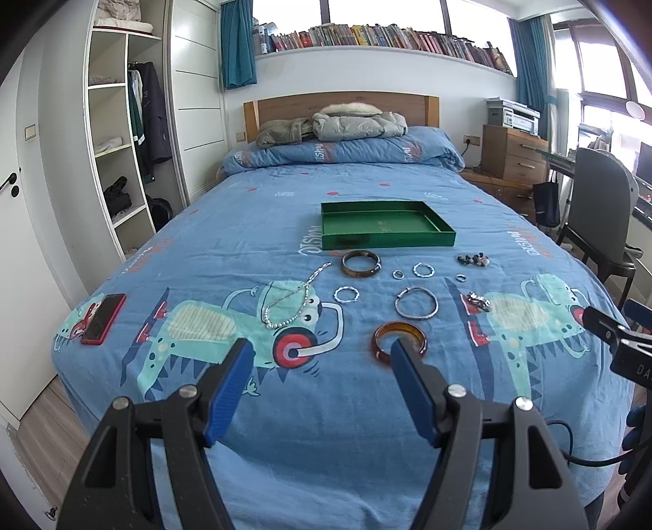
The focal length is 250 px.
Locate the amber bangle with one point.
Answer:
(398, 327)

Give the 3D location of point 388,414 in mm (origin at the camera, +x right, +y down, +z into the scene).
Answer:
(75, 159, 246)

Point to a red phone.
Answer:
(103, 319)

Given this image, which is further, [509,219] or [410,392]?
[509,219]

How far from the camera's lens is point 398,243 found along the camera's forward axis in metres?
0.507

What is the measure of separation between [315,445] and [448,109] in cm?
228.7

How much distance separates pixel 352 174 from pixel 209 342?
1.037m

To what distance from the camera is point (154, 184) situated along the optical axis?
1370 millimetres

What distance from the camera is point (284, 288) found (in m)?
0.431

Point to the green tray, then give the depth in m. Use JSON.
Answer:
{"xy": [387, 241], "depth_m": 0.506}

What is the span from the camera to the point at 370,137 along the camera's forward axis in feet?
4.462

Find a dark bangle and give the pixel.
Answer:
[361,263]

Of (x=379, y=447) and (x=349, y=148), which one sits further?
(x=349, y=148)

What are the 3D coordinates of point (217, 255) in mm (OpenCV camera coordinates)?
(-245, -46, 547)

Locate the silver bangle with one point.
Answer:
[417,303]

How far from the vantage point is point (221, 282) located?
46.0 cm

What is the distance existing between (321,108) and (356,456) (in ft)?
6.721

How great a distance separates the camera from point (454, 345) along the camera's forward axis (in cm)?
30.1

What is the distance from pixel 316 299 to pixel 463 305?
0.797 ft

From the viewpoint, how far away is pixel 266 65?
1472 mm

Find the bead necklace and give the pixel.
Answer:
(290, 302)

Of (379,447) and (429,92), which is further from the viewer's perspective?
(429,92)

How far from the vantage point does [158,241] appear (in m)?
0.689
